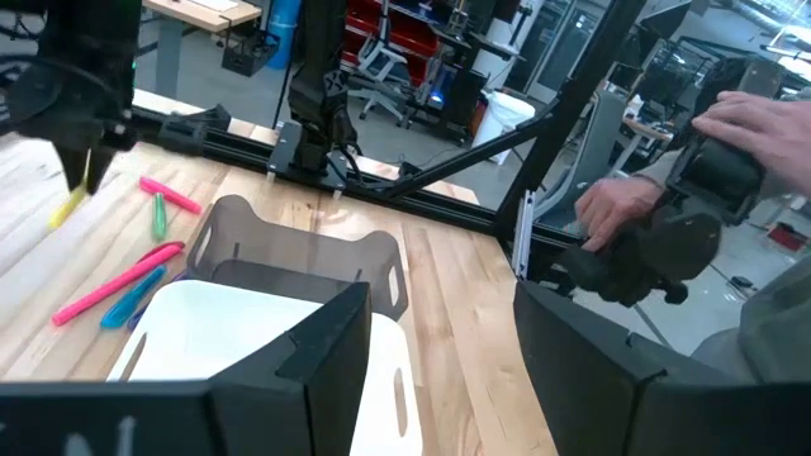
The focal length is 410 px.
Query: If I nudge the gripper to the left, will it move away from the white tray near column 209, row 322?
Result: no
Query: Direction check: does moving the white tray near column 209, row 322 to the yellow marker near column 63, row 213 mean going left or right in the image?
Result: left
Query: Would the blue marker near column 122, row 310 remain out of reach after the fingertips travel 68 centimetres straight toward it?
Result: no
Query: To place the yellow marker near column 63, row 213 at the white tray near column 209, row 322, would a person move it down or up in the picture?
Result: down
